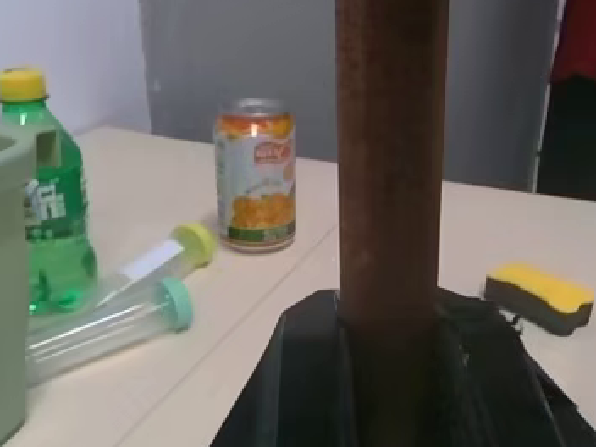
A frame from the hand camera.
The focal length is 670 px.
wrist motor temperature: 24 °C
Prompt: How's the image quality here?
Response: a bit soft and grainy, evenly lit

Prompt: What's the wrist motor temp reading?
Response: 24 °C

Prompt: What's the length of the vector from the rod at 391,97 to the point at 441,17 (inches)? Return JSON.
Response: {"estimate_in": 0.4}

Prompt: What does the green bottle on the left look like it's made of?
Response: clear green plastic

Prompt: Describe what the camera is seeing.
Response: A dark gripper with a brown upright bar in front of it over a light tabletop holding a drink can, a green bottle, two clear tubes with green and yellow caps, and a yellow and black sponge.

